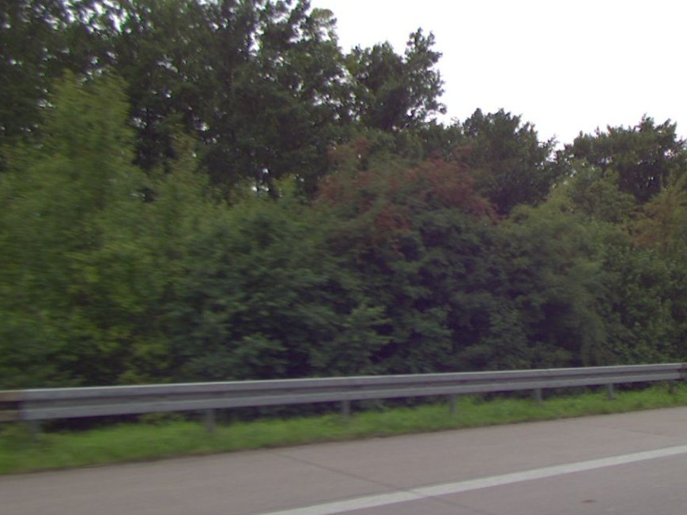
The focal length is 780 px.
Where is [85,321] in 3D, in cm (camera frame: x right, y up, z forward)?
(-443, -111, 1431)

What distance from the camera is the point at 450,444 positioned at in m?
9.42

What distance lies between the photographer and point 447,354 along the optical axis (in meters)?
16.9

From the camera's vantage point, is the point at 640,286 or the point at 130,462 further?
the point at 640,286

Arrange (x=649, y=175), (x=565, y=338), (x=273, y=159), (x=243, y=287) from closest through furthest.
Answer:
(x=243, y=287) < (x=565, y=338) < (x=273, y=159) < (x=649, y=175)

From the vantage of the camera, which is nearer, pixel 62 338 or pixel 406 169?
pixel 62 338

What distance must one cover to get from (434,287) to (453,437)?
7189 millimetres

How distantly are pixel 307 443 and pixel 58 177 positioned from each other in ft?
26.3

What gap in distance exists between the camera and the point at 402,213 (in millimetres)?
16284

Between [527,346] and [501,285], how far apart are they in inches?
57.6

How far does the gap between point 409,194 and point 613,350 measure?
818 centimetres

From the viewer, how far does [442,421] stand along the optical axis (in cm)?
1101

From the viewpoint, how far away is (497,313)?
18.9m

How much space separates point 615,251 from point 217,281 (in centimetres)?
1169

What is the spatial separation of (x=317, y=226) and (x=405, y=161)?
10.8ft

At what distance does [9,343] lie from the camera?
11754 millimetres

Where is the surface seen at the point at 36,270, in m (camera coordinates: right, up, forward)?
(-5.04, -0.25, 13.85)

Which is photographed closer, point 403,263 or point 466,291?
point 403,263

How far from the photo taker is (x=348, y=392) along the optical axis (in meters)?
10.7

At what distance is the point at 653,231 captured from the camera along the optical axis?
68.4ft

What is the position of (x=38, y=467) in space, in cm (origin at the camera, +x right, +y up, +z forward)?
(-300, -202, 810)

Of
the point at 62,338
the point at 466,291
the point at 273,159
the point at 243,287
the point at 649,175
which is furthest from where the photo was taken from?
the point at 649,175

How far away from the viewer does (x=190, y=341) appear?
1331 cm
